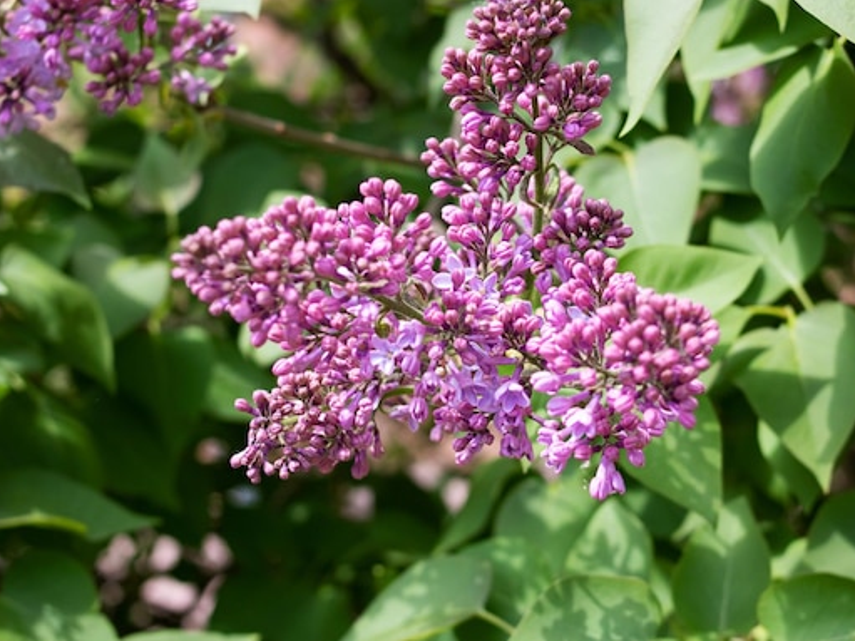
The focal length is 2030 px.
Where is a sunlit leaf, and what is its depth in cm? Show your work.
Location: (803, 131)
Opposite edges: (772, 218), (834, 47)
Size in pixels = √((834 - 772)² + (218 - 47)²) = 182 px
True size ≈ 5.5 cm
Distance from the camera = focal length × true size / size in pixels = 2030 × 5.5 / 182 = 61.3 cm
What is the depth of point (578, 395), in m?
0.492
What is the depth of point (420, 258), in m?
0.500
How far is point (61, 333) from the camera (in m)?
0.709
